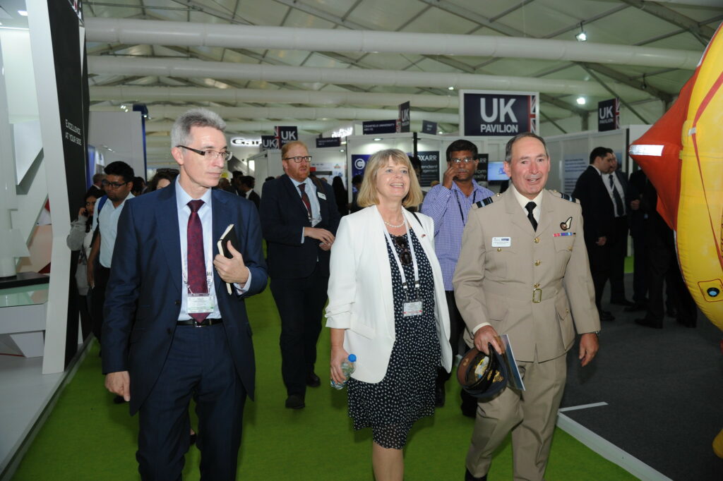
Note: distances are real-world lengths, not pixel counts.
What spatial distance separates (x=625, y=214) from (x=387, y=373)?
4941 millimetres

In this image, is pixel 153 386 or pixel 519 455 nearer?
pixel 153 386

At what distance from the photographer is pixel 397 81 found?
1595 cm

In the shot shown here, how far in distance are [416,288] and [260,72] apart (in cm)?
1422

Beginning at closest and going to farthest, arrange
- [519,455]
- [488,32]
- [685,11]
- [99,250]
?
[519,455], [99,250], [685,11], [488,32]

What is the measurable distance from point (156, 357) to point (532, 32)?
544 inches

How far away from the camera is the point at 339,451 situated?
10.6ft

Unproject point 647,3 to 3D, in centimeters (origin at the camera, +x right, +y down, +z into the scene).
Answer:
(578, -478, 1131)

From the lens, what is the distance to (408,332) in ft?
7.64

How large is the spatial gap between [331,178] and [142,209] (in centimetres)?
1577

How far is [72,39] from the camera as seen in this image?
4844 mm

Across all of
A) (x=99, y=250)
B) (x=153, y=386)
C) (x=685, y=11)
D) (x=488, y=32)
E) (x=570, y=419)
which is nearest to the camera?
(x=153, y=386)

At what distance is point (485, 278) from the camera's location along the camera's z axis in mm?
2447

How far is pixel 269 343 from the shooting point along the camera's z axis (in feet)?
18.9

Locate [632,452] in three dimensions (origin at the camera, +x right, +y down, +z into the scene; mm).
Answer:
(1454, 1136, 3002)

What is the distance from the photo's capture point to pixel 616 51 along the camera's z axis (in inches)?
486

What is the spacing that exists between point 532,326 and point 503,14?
39.3ft

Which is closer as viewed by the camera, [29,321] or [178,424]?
[178,424]

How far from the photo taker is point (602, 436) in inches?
127

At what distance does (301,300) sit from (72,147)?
2.47 meters

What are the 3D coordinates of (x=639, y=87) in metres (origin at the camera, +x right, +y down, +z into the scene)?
(8.30, -4.58, 16.73)

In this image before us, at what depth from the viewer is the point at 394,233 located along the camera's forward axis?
242 cm

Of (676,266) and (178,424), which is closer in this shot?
(178,424)
